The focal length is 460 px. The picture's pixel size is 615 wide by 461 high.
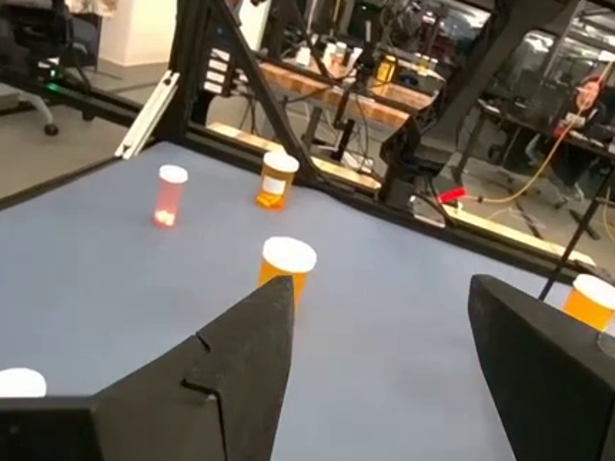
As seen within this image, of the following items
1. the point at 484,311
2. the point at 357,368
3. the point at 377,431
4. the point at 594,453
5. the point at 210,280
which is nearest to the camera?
the point at 594,453

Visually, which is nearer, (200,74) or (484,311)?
(484,311)

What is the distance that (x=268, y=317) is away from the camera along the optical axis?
8.3 cm

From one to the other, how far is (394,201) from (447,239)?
0.321 feet

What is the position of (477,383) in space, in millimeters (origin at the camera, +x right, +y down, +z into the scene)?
(155, 139, 413)

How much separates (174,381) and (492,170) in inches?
169.33

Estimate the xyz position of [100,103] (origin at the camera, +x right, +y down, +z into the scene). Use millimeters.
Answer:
(-319, -197, 747)

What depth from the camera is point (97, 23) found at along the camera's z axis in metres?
3.587

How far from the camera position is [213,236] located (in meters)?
0.515

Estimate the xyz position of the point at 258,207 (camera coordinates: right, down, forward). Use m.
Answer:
(-0.061, -0.030, 0.611)

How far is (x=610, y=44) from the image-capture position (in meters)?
3.295

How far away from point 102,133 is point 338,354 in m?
2.899

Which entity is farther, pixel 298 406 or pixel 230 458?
pixel 298 406

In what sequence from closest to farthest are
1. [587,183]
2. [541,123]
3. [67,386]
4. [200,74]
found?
[67,386] < [200,74] < [541,123] < [587,183]

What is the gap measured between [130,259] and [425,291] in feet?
1.040

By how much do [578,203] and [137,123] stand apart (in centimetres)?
390.5

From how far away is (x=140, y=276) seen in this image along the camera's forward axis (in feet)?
1.374

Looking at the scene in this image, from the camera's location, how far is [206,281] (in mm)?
437

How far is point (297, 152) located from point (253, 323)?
638 millimetres

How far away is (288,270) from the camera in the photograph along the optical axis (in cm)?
38.0

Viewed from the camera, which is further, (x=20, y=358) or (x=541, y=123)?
(x=541, y=123)

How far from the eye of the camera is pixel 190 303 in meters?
0.404

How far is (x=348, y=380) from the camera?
1.226 feet
